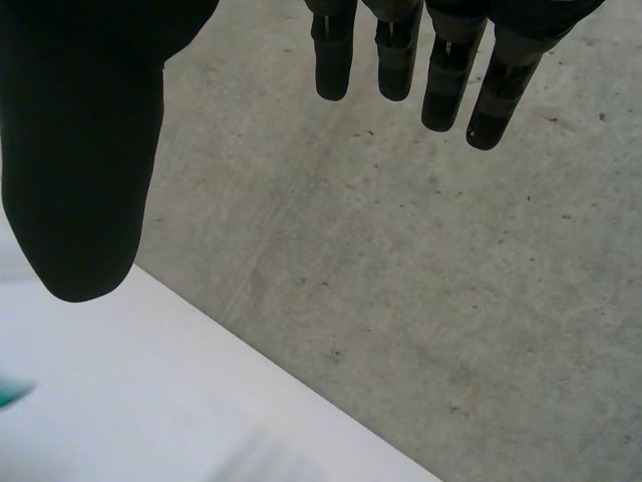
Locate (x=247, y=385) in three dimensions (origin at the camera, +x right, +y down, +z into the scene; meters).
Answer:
(-0.107, 0.224, 0.599)

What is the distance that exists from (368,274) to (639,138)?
435 millimetres

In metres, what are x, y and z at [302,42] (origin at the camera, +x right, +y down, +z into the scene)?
(-0.026, -0.344, 0.694)

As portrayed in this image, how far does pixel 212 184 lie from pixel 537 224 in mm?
550

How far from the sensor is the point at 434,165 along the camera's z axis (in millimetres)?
629

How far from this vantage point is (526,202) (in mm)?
593

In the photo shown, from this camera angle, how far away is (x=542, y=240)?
58.6 centimetres

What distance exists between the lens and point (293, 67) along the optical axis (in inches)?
27.44

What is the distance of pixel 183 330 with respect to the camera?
645mm

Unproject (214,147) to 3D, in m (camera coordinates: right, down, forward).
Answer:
(-0.192, -0.168, 0.735)

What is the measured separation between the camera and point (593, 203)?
56.8cm

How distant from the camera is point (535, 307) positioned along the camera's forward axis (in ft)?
1.925

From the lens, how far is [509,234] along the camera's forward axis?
0.598 m

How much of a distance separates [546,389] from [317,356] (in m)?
0.353

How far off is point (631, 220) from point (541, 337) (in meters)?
0.209

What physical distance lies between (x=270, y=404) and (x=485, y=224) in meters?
0.424

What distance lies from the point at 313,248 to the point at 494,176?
0.310 meters

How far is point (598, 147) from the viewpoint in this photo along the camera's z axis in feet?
1.863
